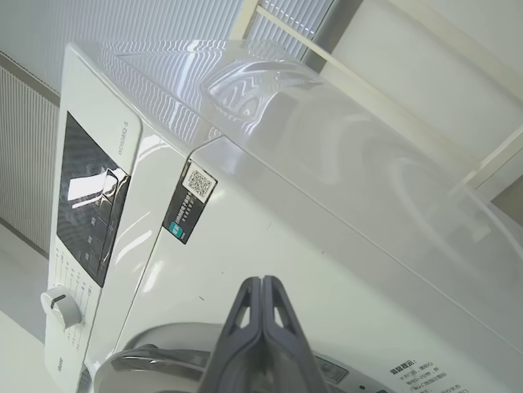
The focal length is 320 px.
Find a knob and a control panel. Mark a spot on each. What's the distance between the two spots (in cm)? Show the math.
Knob: pixel (60, 308), depth ≈ 35.9 cm
Control panel: pixel (89, 202), depth ≈ 27.4 cm
Gap across the image ≈ 13.6 cm
Depth gap = 35.9 − 27.4 = 8.5 cm
Total distance = √(gap across the image² + depth gap²) = √(13.6² + 8.5²) = 16.0 cm
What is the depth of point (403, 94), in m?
0.793
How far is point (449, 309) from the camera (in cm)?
21.2
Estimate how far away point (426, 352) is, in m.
0.190
